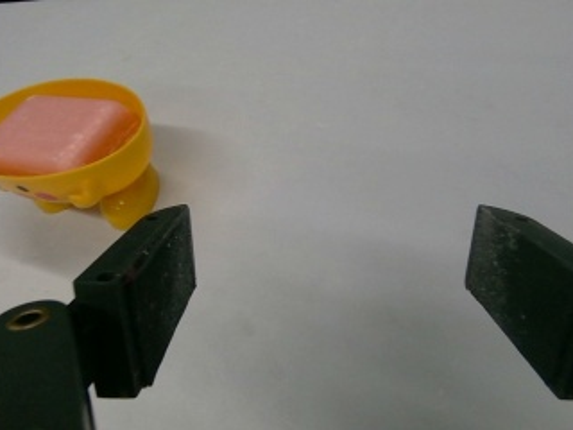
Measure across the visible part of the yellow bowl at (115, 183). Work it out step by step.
Physical span ~ 8.3 cm
Edge pixels: (47, 212), (76, 79)
Span in the image = sqrt((76 - 47)**2 + (212 - 79)**2) = 136 px
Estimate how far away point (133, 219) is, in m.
0.221
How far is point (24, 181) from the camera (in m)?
0.184
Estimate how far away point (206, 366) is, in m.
0.170
